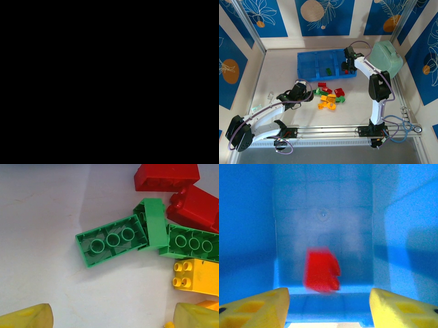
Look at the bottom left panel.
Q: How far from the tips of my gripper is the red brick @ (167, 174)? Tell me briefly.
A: Distance from the fingertips to the red brick @ (167, 174): 153 millimetres.
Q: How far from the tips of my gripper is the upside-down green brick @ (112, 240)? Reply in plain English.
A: Distance from the fingertips to the upside-down green brick @ (112, 240): 90 millimetres.
